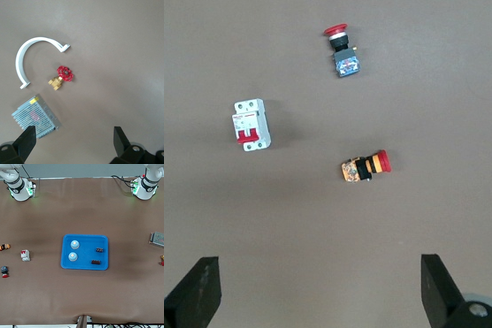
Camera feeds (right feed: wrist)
The Euclidean distance from the gripper fingertips to the red push button seen at [342, 52] is 41.0 cm.
The Euclidean distance from the gripper fingertips to the orange-banded switch seen at [364, 167] is 39.5 cm.
The Euclidean distance from the gripper fingertips to the circuit breaker seen at [250, 124] is 37.2 cm.
